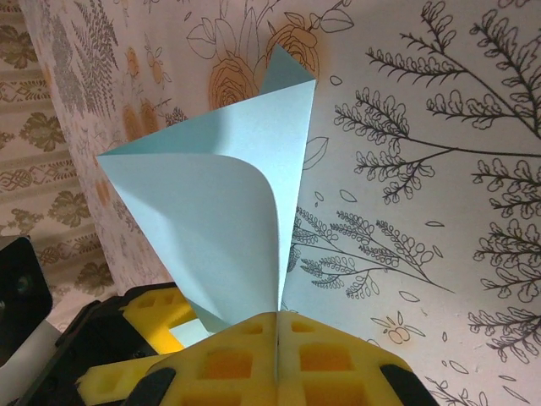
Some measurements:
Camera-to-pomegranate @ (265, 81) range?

Pomegranate not found.

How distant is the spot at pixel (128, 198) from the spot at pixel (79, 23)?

26.5 cm.

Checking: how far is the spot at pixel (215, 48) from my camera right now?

14.3 cm.

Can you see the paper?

Yes.

